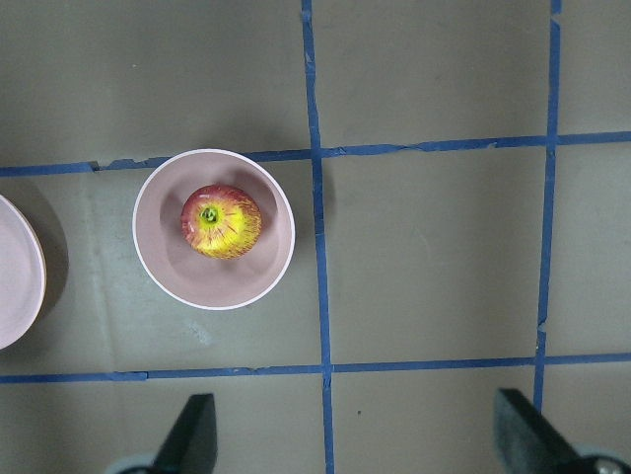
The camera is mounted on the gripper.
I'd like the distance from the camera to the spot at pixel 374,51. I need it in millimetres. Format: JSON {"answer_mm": 443}
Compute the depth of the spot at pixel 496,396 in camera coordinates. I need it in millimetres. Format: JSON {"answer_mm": 514}
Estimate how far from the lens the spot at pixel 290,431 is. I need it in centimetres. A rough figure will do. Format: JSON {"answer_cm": 53}
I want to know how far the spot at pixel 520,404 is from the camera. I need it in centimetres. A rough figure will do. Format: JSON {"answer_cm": 13}
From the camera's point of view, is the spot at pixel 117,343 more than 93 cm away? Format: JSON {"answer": false}
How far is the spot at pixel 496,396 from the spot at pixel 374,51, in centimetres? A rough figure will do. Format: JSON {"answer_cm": 40}
